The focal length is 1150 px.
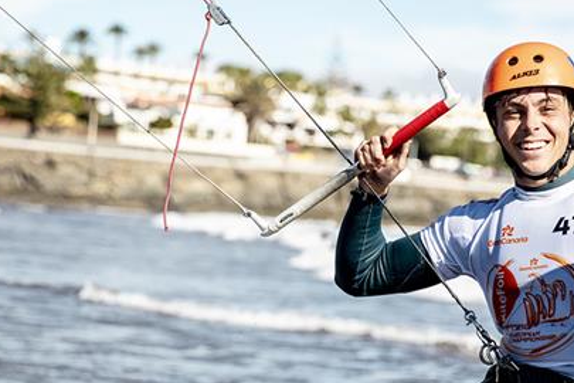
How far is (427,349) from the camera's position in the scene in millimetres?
14902

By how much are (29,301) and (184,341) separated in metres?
3.52

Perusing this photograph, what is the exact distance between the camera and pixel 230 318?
16.5 meters

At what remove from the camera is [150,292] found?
64.6 feet

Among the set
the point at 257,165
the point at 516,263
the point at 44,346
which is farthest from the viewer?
the point at 257,165

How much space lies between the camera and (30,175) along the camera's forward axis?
219ft

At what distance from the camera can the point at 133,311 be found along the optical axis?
16.5 meters

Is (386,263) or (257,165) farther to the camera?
(257,165)

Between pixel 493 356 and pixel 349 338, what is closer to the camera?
pixel 493 356

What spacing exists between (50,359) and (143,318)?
4.72 meters

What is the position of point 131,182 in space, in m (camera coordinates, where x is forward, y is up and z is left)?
(69.56, 0.54, 9.39)

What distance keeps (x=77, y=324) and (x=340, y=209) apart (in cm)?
6017

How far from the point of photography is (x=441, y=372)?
12849mm

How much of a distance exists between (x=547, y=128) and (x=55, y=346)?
9638mm

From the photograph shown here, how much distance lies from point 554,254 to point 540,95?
0.42 m

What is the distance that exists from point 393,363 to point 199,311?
15.2 ft

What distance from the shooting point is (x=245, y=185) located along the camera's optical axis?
73777 mm

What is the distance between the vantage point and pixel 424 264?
326 cm

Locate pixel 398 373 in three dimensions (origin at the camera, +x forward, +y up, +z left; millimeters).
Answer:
(12415, -1989, -1223)

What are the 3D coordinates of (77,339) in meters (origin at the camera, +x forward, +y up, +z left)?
(12.71, -1.64, 2.32)

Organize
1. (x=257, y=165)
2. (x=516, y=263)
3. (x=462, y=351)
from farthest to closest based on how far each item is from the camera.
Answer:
1. (x=257, y=165)
2. (x=462, y=351)
3. (x=516, y=263)

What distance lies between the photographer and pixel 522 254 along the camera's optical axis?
9.88ft

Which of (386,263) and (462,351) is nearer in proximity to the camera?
(386,263)
